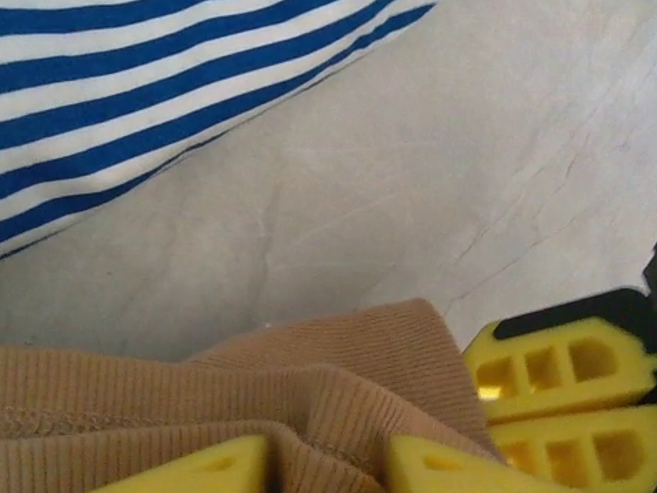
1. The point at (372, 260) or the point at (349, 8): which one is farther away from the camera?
The point at (372, 260) is the farther one.
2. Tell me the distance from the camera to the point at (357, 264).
19.3cm from the camera.
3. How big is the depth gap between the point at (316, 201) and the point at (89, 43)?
Estimated 6.6cm.
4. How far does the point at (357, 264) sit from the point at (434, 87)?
It comes to 7.3cm.
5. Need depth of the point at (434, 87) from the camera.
Estimated at 20.3cm.
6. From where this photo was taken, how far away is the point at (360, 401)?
Around 10.0cm.
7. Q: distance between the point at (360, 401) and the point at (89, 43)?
I'd say 9.2cm.
